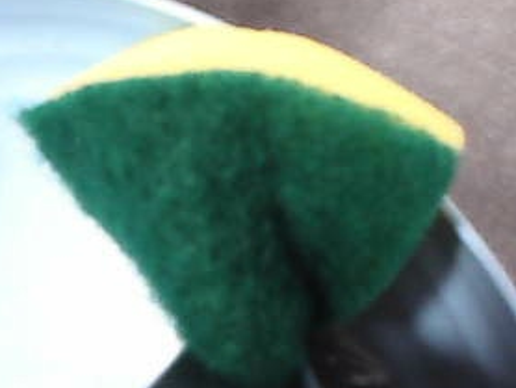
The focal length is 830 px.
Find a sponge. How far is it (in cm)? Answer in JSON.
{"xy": [270, 177], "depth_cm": 10.8}
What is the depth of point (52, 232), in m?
0.212
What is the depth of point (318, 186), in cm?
11.1
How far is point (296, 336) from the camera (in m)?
0.111
